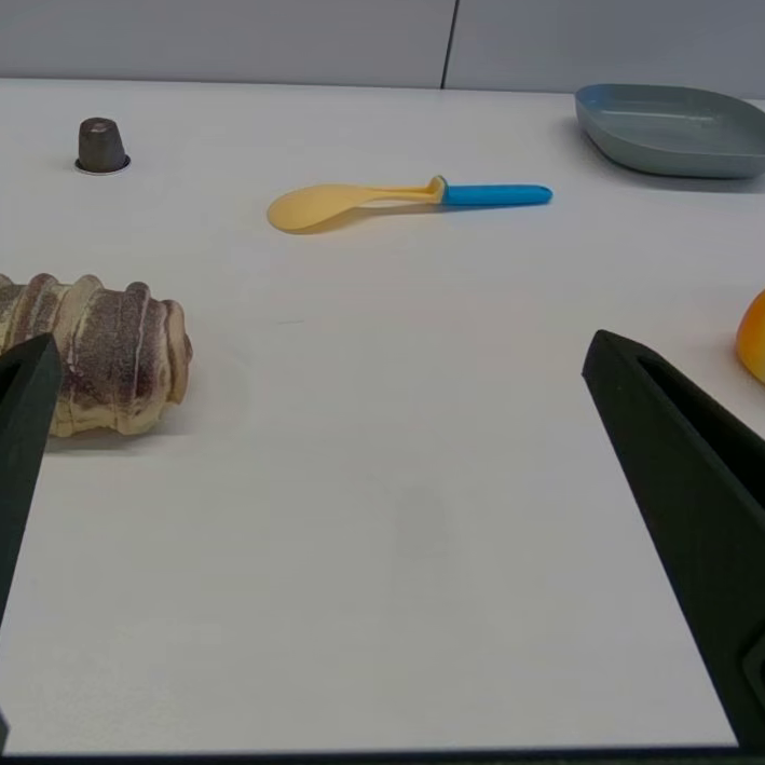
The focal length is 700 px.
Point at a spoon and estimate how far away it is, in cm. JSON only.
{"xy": [310, 205], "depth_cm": 39.9}
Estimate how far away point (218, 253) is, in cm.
37.0
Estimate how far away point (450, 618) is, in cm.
21.2
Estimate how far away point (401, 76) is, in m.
0.576
